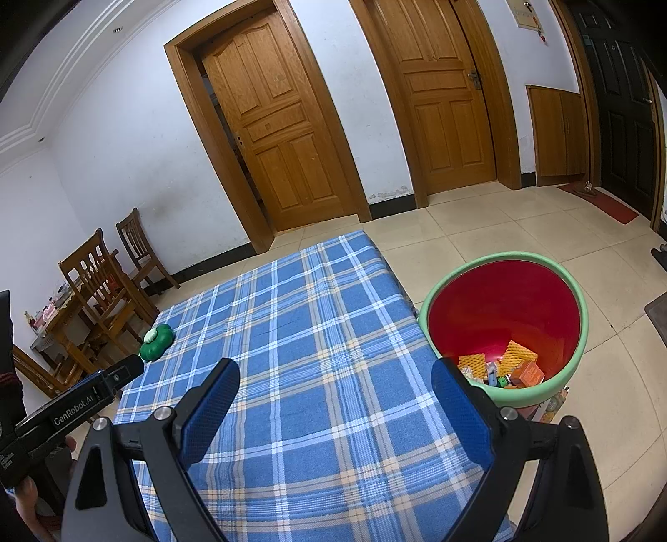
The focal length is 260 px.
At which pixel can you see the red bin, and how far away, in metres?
(505, 321), 0.407 metres

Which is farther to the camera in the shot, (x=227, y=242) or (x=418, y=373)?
(x=227, y=242)

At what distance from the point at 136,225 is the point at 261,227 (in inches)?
49.15

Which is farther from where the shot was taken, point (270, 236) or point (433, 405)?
point (270, 236)

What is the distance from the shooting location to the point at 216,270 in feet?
7.127

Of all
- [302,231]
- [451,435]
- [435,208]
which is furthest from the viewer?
[302,231]

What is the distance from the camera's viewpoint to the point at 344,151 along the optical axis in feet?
5.126

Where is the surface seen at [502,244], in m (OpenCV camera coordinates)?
(0.923, -0.247, 1.172)

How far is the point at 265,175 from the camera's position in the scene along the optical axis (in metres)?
1.972

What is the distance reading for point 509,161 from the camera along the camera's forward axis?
1.515 metres

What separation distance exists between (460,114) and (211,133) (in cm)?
192.1

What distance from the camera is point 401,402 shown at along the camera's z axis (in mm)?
218

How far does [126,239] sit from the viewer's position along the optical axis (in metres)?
1.913

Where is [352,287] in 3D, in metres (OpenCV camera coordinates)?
(0.028, -0.004, 0.384)

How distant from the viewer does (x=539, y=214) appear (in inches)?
49.69

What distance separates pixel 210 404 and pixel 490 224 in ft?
5.525

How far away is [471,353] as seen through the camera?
0.459 meters

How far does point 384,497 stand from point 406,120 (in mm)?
1865
